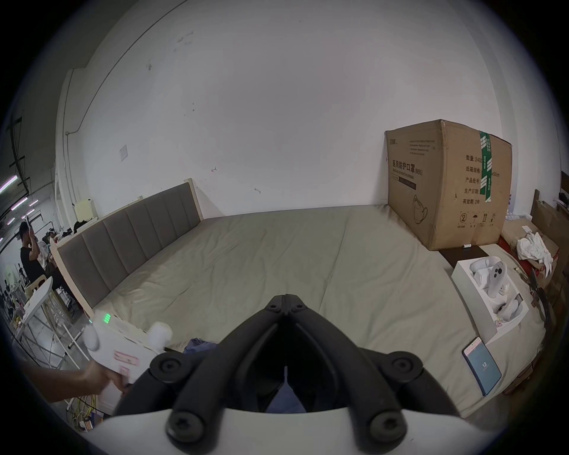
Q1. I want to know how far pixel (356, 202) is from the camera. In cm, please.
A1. 109 cm

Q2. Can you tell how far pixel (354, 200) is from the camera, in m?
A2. 1.09 m

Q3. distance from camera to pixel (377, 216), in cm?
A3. 85 cm

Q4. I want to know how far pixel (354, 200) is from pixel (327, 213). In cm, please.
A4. 25 cm

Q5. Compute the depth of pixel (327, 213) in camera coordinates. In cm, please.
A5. 101 cm

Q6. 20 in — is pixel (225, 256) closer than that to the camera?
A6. no

